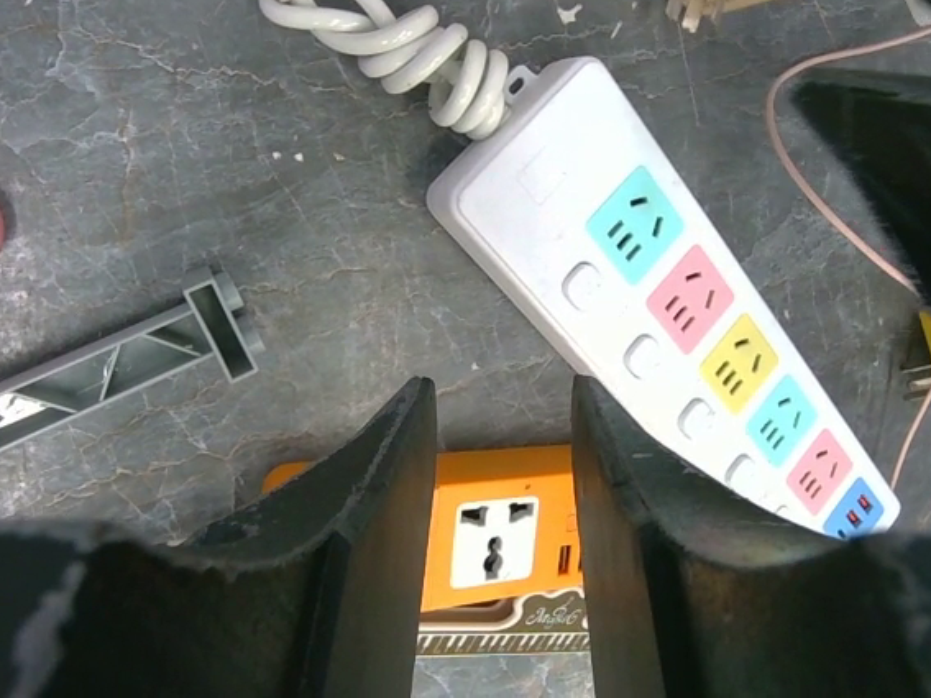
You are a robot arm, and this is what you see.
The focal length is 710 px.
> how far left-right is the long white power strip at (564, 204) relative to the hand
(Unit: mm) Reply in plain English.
In the left-right direction, the long white power strip at (564, 204) is displaced from the claw by 22 mm to the right.
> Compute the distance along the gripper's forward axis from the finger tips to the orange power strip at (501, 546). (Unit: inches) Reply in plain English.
Along where the gripper points, the separation between its tips and the orange power strip at (501, 546) is 0.8 in.
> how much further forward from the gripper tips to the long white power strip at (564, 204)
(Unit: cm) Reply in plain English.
Projected onto the approach axis, the distance from the fingertips to the long white power strip at (564, 204) comes to 10.9 cm.
